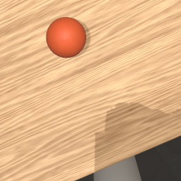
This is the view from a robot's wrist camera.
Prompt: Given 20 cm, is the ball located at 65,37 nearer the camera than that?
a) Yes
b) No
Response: b

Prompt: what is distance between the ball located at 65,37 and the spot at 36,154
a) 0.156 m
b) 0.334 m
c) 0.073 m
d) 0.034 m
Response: a

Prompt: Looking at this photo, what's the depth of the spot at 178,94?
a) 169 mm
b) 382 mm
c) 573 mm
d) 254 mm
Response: b

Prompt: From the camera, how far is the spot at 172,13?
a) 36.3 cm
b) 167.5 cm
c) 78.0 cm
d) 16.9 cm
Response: a

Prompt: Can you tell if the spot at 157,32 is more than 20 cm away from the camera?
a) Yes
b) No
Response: a

